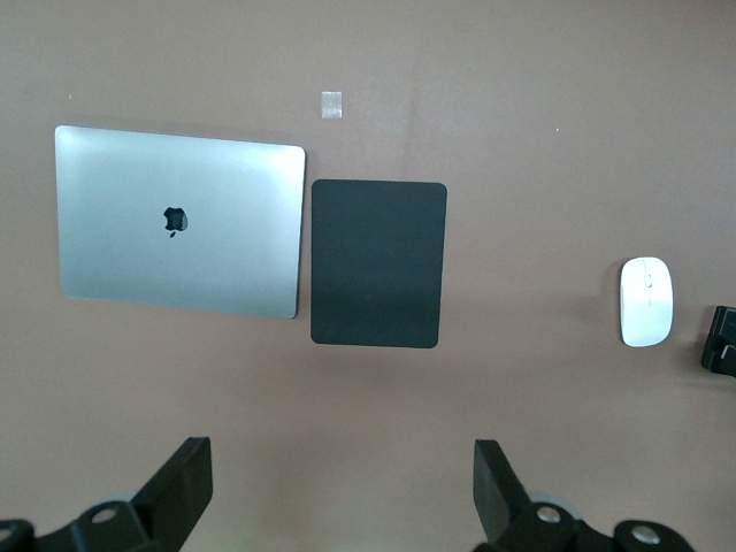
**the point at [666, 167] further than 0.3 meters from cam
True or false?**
True

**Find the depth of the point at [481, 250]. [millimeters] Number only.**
545

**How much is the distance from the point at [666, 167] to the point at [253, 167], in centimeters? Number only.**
48.7

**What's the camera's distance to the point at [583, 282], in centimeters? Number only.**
54.8

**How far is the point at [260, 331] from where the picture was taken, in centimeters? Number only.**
57.4

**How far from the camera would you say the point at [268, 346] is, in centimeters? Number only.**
57.8

